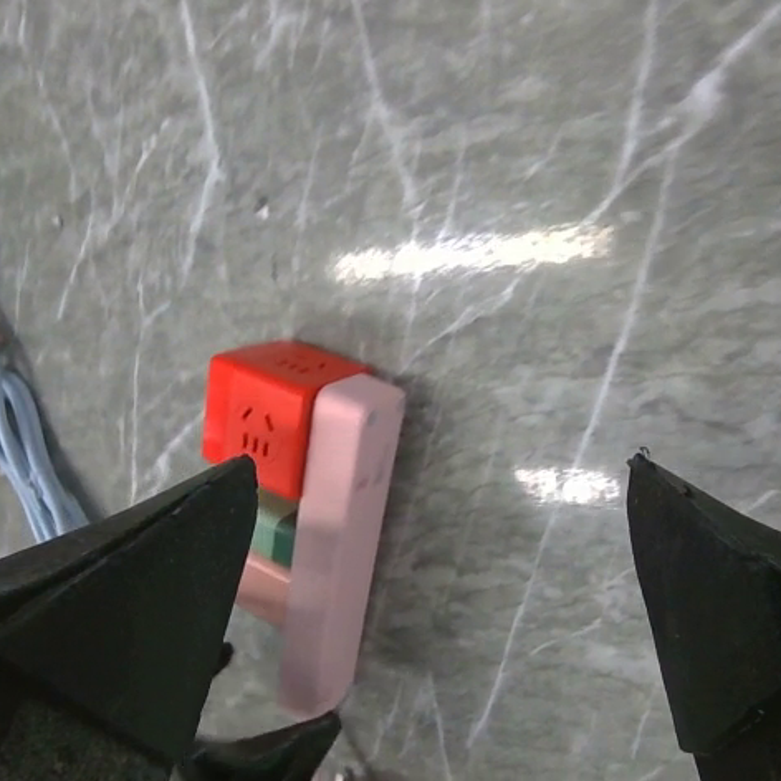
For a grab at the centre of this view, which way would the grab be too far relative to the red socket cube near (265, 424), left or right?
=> Right
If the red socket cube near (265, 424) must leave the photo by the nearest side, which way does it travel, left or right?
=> Left
